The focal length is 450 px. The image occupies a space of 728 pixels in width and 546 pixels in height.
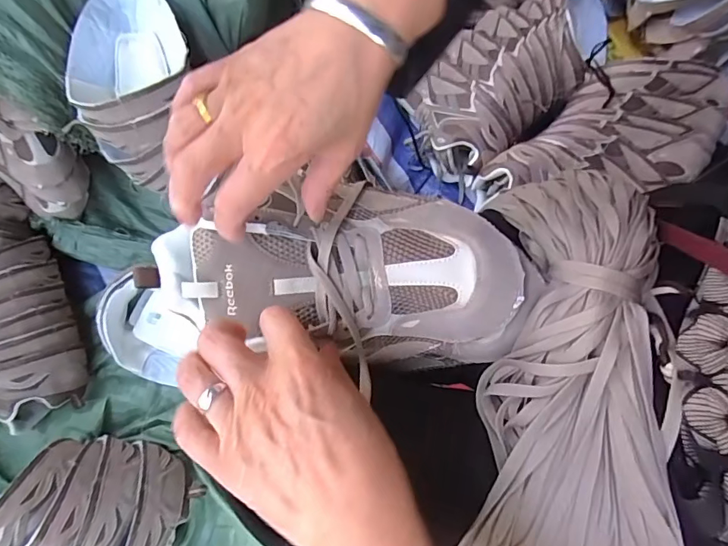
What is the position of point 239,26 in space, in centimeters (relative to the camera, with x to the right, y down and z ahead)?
(-21.4, -42.4, 76.5)

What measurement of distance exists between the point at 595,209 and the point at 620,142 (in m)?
0.483

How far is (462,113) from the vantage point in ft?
2.480

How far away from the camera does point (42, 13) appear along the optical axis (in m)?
0.660

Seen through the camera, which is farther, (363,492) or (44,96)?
(44,96)

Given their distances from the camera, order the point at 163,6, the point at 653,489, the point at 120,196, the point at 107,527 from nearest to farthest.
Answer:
the point at 653,489 → the point at 107,527 → the point at 163,6 → the point at 120,196

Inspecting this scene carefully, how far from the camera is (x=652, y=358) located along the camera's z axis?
0.928 ft

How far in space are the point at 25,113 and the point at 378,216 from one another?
640 millimetres

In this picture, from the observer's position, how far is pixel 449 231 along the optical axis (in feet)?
0.983

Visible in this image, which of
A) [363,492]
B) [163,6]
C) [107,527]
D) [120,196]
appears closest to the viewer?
[363,492]

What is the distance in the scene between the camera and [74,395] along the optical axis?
0.716m

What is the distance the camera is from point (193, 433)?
218mm

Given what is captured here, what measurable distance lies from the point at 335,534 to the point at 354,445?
0.038m

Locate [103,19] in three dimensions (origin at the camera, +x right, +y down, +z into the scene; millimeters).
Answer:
(-405, -394, 682)

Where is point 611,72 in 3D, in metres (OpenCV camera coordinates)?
(0.404, -0.329, 0.757)

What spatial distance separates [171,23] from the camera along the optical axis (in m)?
0.675

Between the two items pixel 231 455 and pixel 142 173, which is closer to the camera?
pixel 231 455

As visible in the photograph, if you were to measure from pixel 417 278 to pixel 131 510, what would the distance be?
1.887 feet

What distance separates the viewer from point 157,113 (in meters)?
0.632

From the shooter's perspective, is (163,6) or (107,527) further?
(163,6)

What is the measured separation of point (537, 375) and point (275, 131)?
0.700 ft

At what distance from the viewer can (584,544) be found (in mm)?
267
